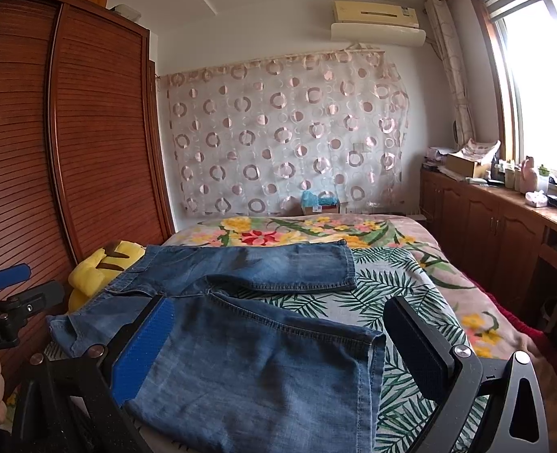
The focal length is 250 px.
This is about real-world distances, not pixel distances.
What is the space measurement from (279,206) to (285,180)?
24.1 centimetres

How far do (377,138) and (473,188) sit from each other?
0.947 m

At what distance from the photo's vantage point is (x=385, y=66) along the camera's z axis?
1786mm

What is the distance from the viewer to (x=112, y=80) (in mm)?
1009

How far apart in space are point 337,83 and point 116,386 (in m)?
2.324

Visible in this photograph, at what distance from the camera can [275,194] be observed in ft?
7.477

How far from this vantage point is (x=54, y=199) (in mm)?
748

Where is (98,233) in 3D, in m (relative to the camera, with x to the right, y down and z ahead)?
(-0.861, 0.024, 1.012)

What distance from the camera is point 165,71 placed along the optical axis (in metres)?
2.045

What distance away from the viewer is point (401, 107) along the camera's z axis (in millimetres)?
1861

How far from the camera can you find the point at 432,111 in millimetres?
1812

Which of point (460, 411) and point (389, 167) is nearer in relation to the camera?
point (460, 411)

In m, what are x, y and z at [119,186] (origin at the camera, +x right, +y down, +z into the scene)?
(-0.838, -0.216, 1.164)

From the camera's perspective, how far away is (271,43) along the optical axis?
188.9cm

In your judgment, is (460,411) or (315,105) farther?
(315,105)

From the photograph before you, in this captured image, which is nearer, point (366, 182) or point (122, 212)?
point (122, 212)

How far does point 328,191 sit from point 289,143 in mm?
542
